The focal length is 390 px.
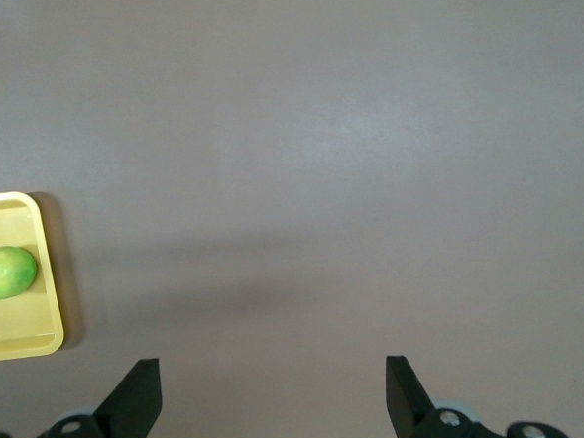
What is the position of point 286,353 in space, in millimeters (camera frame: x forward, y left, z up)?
(631, 10, -222)

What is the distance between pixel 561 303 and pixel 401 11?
0.53m

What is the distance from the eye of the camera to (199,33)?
1.909 feet

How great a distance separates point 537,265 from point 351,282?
0.985 ft

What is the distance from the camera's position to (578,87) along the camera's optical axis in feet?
1.88

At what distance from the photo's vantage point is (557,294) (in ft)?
1.99

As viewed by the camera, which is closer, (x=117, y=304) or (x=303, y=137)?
(x=303, y=137)

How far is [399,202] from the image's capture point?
1.965 feet

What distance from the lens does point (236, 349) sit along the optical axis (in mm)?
633

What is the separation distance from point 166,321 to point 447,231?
479 mm

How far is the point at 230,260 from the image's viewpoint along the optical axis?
0.62m

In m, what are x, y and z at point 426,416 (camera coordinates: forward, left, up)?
(0.108, -0.039, -0.057)

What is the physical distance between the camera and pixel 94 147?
60.5 cm

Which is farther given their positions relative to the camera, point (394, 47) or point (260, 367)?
point (260, 367)

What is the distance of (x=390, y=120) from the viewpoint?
1.923 ft

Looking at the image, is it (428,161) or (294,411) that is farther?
(294,411)

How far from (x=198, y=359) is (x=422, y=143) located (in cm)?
50.3
